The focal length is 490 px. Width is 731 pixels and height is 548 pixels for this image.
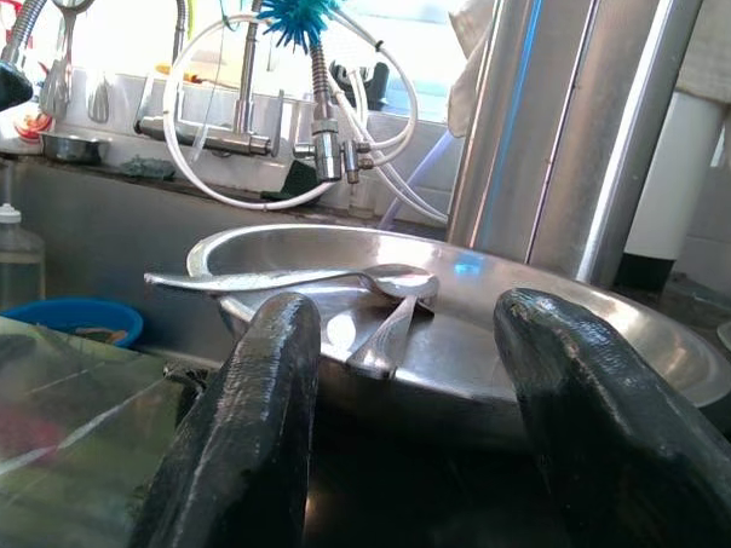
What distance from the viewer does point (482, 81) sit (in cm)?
30.9

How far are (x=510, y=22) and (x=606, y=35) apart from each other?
0.180ft

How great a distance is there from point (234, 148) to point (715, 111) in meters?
0.493

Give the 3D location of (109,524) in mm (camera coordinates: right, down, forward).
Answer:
(-54, 53, 100)

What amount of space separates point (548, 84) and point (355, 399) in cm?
23.5

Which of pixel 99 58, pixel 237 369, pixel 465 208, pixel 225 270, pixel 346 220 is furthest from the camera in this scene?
pixel 99 58

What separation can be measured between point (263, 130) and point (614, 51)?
44.2cm

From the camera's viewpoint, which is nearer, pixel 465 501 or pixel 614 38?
pixel 465 501

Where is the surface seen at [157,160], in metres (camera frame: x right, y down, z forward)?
(-0.277, -0.152, 0.632)

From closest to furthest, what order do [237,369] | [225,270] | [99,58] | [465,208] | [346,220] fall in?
[237,369]
[225,270]
[465,208]
[346,220]
[99,58]

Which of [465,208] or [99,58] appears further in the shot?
[99,58]

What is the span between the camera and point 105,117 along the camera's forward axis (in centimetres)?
66.4

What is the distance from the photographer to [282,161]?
620 millimetres

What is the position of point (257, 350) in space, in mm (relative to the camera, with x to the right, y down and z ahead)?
(-16, 12, 72)

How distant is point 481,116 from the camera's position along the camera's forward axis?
0.305m

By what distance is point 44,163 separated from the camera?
62.9 centimetres

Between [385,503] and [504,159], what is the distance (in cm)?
23.0

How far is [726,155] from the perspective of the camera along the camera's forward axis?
41.2 centimetres

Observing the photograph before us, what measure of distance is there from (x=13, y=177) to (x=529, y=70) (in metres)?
0.671

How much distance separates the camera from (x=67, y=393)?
14.1cm

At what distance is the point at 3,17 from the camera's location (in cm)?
61.9

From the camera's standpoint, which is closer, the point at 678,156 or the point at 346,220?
the point at 678,156

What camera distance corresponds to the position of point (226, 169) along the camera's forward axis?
0.626 meters
